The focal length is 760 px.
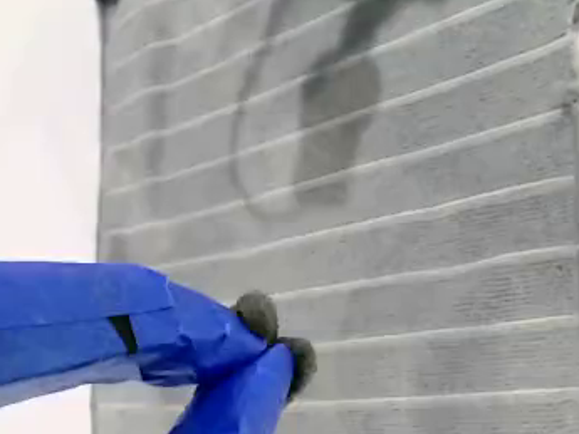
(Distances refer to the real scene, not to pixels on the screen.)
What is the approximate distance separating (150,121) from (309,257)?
159 millimetres

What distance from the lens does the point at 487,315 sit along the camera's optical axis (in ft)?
0.918

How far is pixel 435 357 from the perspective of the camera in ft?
0.955

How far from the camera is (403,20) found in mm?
337

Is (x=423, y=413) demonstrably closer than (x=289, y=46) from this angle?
Yes

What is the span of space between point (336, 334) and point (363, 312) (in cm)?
1.7

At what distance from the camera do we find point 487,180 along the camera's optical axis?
0.958ft

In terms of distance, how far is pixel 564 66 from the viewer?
27.9 cm

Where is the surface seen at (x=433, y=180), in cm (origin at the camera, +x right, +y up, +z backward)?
(5.9, 1.5, -30.9)

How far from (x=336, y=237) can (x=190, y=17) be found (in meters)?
0.178

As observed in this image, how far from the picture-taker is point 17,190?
0.552 m

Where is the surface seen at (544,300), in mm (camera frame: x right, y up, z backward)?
(92, -30, -266)

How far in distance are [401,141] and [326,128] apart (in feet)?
0.148

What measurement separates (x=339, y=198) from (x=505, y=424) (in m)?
0.126

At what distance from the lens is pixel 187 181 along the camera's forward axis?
0.420 meters

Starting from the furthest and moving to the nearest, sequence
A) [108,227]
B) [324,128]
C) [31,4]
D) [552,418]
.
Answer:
[31,4]
[108,227]
[324,128]
[552,418]

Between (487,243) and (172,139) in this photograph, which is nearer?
(487,243)

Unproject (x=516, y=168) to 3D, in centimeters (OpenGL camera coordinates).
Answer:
(8.6, 1.8, -28.5)

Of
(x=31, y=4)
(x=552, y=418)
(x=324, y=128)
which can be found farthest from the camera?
(x=31, y=4)

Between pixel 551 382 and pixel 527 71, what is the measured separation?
0.118m

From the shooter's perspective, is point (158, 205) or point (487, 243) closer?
point (487, 243)

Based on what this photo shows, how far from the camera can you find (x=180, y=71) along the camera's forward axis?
0.443m

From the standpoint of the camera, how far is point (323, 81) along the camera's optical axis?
364 mm
